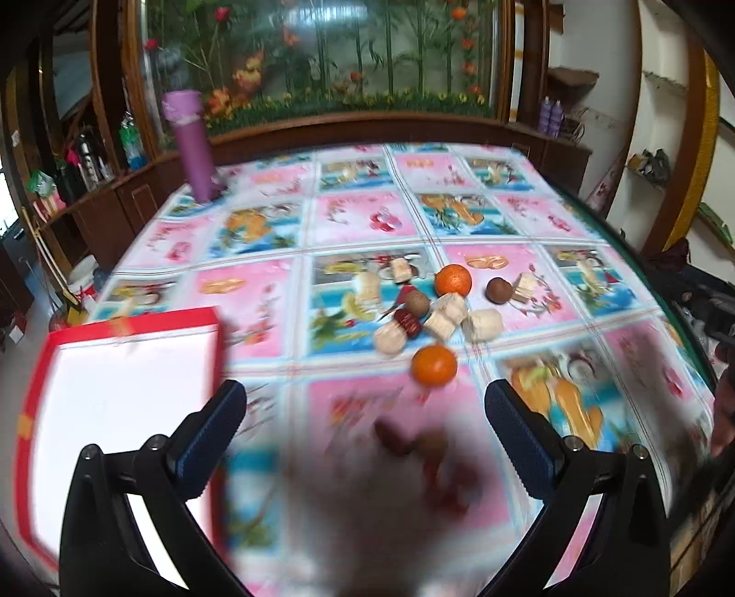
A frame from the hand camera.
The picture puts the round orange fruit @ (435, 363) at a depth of 18 cm.
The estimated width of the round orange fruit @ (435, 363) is 3 cm.
